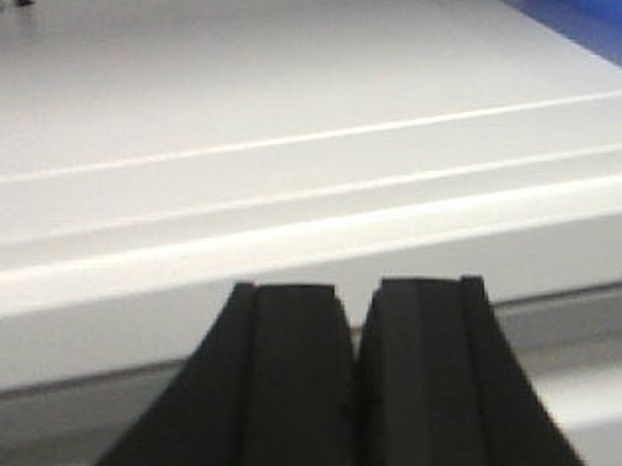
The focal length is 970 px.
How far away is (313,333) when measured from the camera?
0.341 ft

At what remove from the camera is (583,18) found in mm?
475

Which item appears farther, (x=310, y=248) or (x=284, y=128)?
(x=284, y=128)

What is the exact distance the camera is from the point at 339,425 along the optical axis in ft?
0.295

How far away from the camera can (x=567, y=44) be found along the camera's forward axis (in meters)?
0.437

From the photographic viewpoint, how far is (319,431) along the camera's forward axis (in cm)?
8.9

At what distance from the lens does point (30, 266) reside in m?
0.292

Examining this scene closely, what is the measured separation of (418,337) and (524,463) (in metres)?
0.020

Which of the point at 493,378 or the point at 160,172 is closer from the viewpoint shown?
the point at 493,378

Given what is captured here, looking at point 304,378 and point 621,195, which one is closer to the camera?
point 304,378

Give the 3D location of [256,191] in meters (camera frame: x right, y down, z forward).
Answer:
(-0.017, -0.013, 0.317)

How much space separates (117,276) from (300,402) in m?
0.196

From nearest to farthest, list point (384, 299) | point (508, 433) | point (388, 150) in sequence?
point (508, 433) < point (384, 299) < point (388, 150)

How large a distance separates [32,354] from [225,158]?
0.337 ft

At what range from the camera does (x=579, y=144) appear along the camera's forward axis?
0.322m

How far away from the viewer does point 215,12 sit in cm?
57.6

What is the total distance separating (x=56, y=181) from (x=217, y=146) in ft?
0.190

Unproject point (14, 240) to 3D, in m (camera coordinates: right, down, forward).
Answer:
(-0.086, 0.002, 0.291)

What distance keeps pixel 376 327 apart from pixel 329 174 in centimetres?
22.0

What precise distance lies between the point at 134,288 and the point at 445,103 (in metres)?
0.158

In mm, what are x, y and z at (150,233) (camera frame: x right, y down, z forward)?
(-48, 0, 298)

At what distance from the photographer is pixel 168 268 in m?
0.283

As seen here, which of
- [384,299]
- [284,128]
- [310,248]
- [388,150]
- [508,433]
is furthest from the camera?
[284,128]
